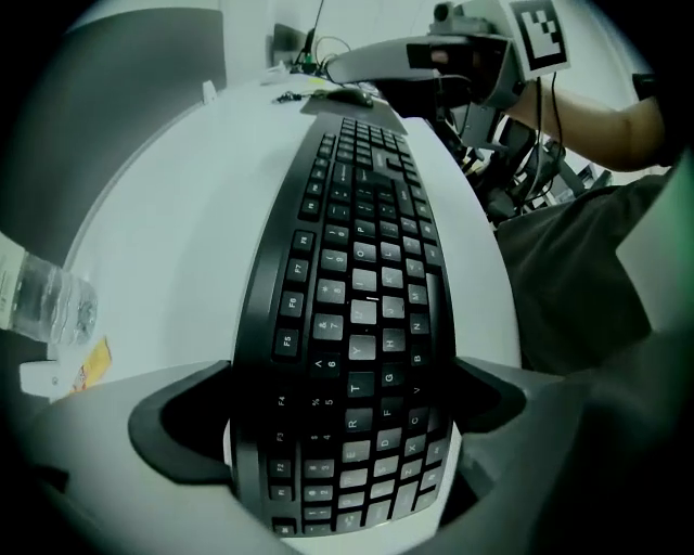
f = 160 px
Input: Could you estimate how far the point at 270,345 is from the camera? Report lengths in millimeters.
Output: 81 millimeters.
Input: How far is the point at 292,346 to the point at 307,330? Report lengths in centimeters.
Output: 1.2 centimeters.
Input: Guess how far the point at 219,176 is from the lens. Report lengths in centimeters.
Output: 11.8 centimeters.
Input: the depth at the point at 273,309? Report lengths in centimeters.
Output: 9.1 centimeters.
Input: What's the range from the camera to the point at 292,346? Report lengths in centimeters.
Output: 8.4 centimeters.
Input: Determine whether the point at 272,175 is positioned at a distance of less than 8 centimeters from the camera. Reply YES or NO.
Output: NO.
